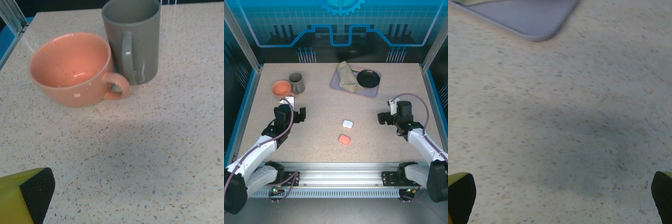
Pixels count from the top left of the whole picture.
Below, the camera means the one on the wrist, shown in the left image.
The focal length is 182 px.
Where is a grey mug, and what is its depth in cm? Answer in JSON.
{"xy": [131, 39], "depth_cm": 22.6}
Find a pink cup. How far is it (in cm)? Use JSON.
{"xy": [71, 70], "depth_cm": 30.5}
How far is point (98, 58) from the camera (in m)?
0.287
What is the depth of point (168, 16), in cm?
43.2
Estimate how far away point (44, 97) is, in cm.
31.9
